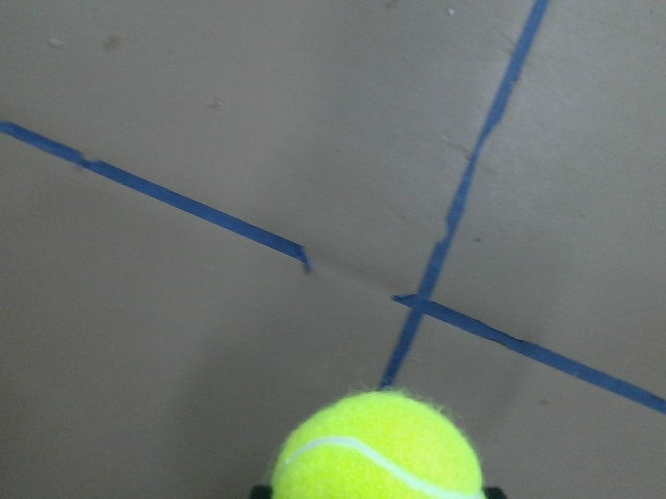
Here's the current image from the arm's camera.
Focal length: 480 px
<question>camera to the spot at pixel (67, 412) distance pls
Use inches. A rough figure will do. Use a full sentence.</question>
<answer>From where the picture was taken, the spot at pixel (67, 412) is about 13 inches away.</answer>
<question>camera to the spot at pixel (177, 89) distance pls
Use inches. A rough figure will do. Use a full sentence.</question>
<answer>From where the picture was taken, the spot at pixel (177, 89) is about 14 inches away.</answer>
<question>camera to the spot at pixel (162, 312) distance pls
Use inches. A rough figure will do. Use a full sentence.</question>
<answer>From where the picture was taken, the spot at pixel (162, 312) is about 13 inches away.</answer>
